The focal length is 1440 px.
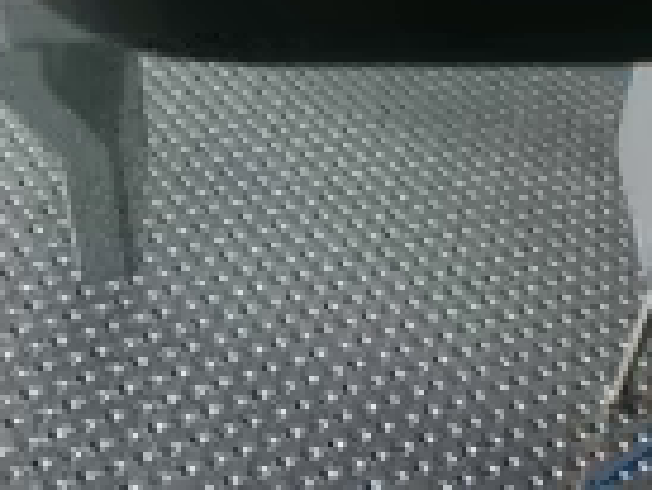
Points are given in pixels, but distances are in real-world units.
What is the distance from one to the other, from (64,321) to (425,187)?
10.04 inches

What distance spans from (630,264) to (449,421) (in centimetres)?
19.4

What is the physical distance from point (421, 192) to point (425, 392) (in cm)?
18.0

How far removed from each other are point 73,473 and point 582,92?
1.676 feet

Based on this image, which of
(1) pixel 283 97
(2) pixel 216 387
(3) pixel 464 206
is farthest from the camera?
(1) pixel 283 97

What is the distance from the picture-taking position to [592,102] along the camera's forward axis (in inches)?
38.66

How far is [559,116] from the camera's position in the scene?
3.136ft

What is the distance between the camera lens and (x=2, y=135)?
81.9 centimetres

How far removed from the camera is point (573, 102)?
976 millimetres

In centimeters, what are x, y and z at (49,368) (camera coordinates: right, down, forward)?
(-12.8, 5.7, 66.8)

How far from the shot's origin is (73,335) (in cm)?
68.9

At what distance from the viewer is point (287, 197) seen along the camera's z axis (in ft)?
2.69

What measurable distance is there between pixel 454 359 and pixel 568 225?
0.517ft

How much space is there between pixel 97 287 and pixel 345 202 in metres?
0.17

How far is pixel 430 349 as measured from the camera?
2.396 feet

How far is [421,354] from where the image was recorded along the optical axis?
72.7 centimetres

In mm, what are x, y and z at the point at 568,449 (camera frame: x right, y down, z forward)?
(114, 96, 688)

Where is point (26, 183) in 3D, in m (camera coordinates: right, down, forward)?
(-0.164, -0.034, 0.785)

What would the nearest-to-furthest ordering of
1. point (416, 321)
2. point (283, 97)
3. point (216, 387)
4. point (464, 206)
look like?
1. point (216, 387)
2. point (416, 321)
3. point (464, 206)
4. point (283, 97)

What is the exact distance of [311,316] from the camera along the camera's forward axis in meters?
0.74

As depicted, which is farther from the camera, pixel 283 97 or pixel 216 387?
pixel 283 97
